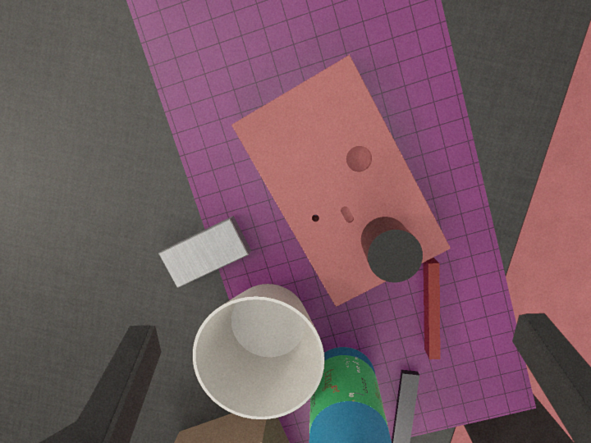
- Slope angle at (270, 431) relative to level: 90°
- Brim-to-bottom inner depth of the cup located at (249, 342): 0.06 meters
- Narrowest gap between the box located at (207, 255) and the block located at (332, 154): 0.04 meters
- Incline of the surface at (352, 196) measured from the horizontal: 0°
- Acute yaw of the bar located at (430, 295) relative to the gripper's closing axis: 88°
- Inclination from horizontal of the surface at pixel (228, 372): 79°
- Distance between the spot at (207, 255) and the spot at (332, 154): 0.13 meters
